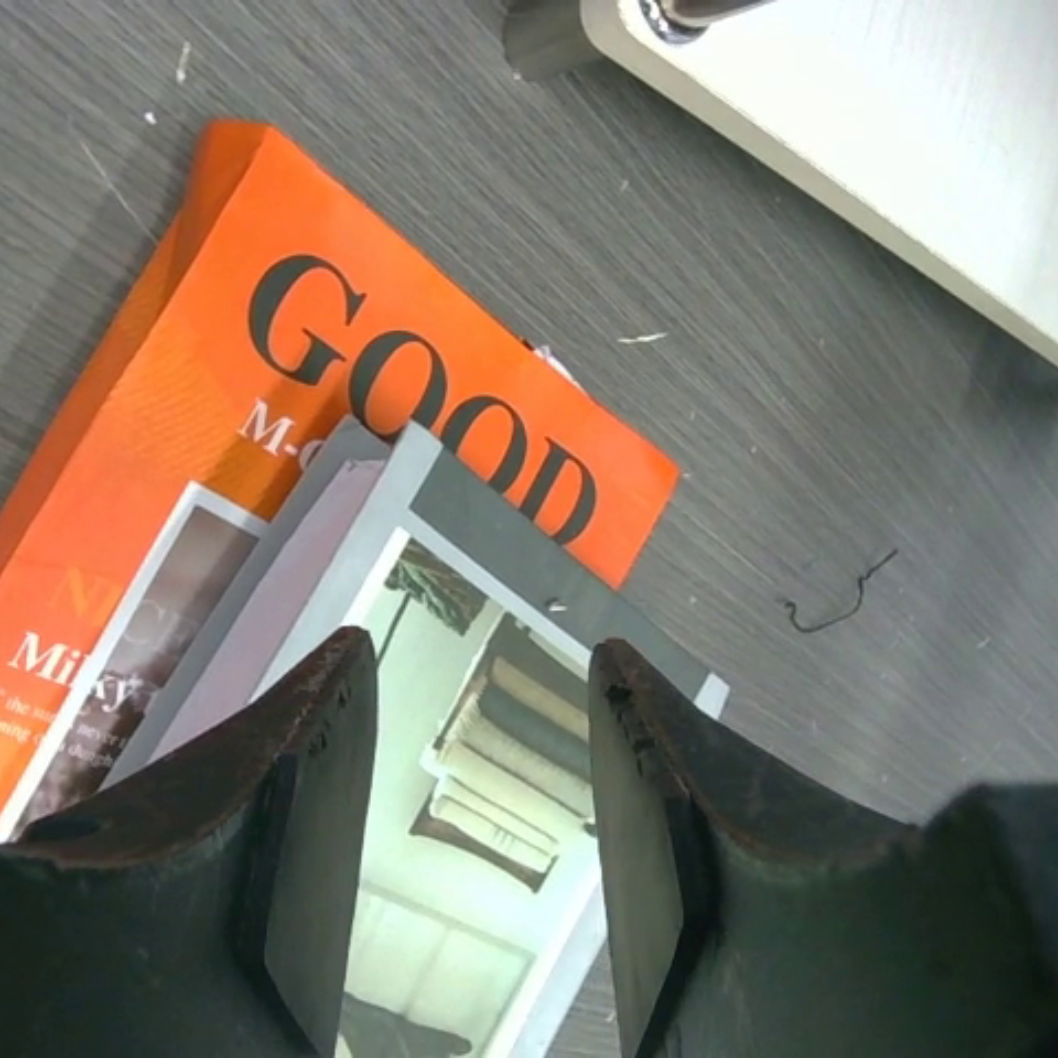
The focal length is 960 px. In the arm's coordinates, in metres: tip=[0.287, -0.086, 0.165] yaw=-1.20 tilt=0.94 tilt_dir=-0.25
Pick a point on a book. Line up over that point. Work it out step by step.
Book: pixel (289, 329)
Going straight down, the gripper lands at: (192, 548)
Error right in the picture ≈ 0.027 m
Error up in the picture ≈ 0.055 m
Picture right, in the arm's axes = (cos(yaw), sin(yaw)) = (cos(-1.20), sin(-1.20)) = (0.362, -0.932)
Picture up, in the arm's axes = (-sin(yaw), cos(yaw)) = (0.932, 0.362)
Move = error right · picture right + error up · picture up = 0.027 · (0.362, -0.932) + 0.055 · (0.932, 0.362) = (0.061, -0.005) m
Target = tip + move = (0.287, -0.086) + (0.061, -0.005) = (0.348, -0.091) m
Distance to move = √(0.061² + (-0.005)²) = 0.061 m
Lined up to begin with (within 0.02 m)? 0.061 ≥ 0.02, so no
